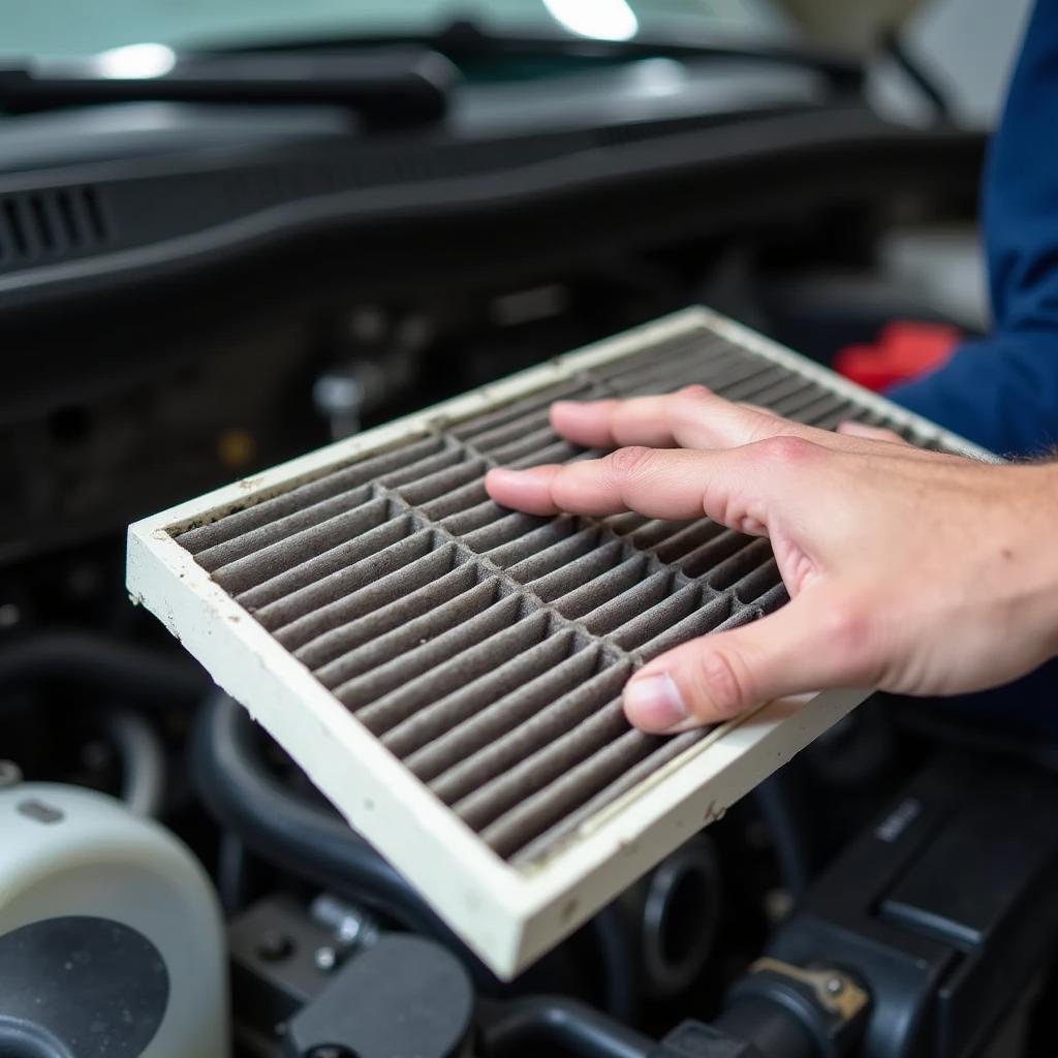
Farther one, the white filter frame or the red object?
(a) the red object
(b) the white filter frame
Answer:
(a)
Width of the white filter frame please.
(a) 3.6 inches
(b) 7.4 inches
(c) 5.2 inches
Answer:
(b)
